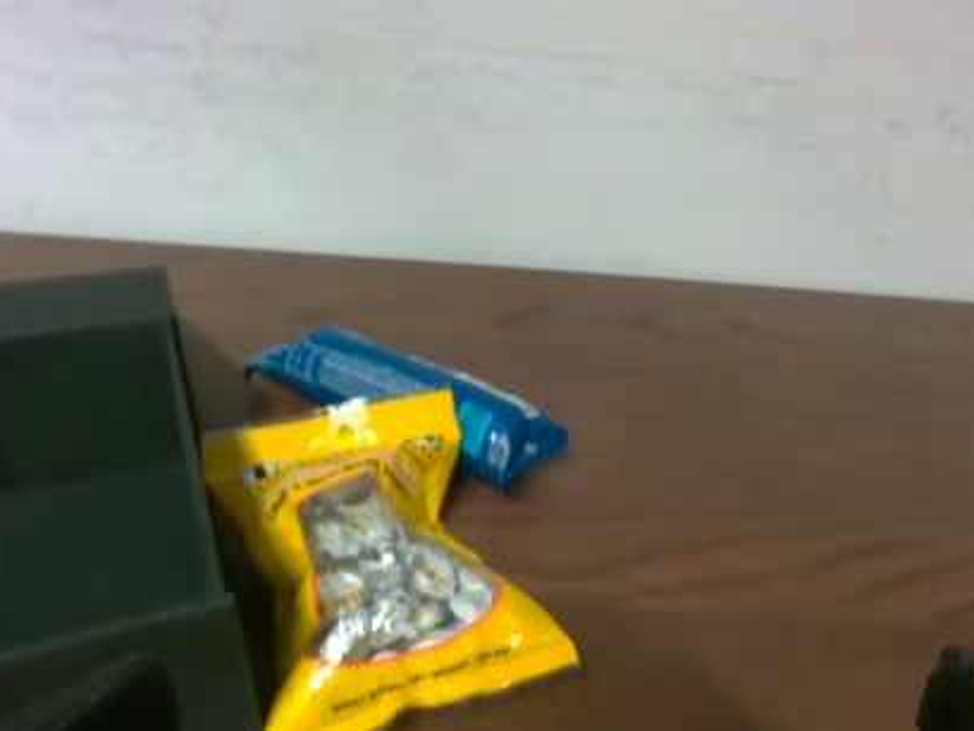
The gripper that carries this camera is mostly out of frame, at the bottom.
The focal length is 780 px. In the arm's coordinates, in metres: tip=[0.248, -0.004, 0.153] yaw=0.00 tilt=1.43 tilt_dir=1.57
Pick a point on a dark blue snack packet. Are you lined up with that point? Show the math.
Dark blue snack packet: pixel (335, 366)
Where the gripper would land if it went straight down: below the image
Error right in the image: about -0.105 m
Error up in the image: about 0.297 m
Image right, in the arm's axes = (cos(yaw), sin(yaw)) = (cos(0.00), sin(0.00)) = (1.000, 0.000)
Image up, in the arm's axes = (-sin(yaw), cos(yaw)) = (0.000, 1.000)
Move = error right * image right + error up * image up = -0.105 * (1.000, 0.000) + 0.297 * (0.000, 1.000) = (-0.105, 0.297) m
Goal = tip + move = (0.248, -0.004) + (-0.105, 0.297) = (0.143, 0.293) m
Distance to move = sqrt((-0.105)^2 + 0.297^2) = 0.315 m
Lined up (within 0.02 m)? 0.315 >= 0.02, so no
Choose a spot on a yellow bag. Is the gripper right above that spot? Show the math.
Yellow bag: pixel (414, 631)
Where the gripper would land if it went straight down: below the image
Error right in the image: about -0.038 m
Error up in the image: about 0.127 m
Image right, in the arm's axes = (cos(yaw), sin(yaw)) = (cos(0.00), sin(0.00)) = (1.000, 0.000)
Image up, in the arm's axes = (-sin(yaw), cos(yaw)) = (0.000, 1.000)
Move = error right * image right + error up * image up = -0.038 * (1.000, 0.000) + 0.127 * (0.000, 1.000) = (-0.038, 0.127) m
Goal = tip + move = (0.248, -0.004) + (-0.038, 0.127) = (0.210, 0.123) m
Distance to move = sqrt((-0.038)^2 + 0.127^2) = 0.133 m
Lined up (within 0.02 m)? 0.133 >= 0.02, so no
